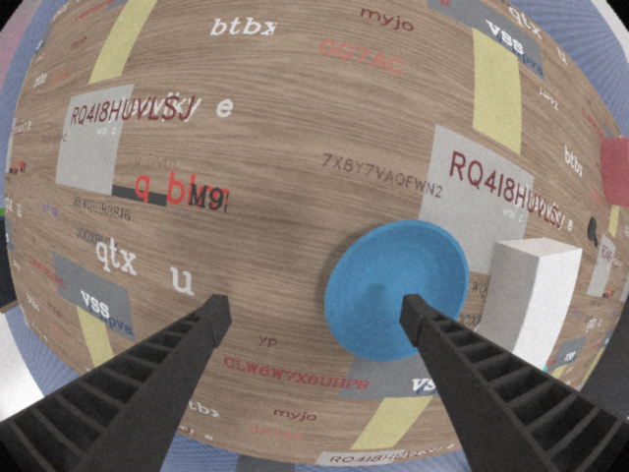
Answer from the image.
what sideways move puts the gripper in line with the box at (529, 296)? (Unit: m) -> right: 0.132 metres
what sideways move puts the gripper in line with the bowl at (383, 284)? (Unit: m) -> right: 0.041 metres
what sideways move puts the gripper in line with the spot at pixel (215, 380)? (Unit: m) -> left: 0.082 metres
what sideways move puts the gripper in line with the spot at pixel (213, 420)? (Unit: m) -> left: 0.103 metres
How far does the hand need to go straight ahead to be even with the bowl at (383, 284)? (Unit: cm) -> approx. 3.3 centimetres
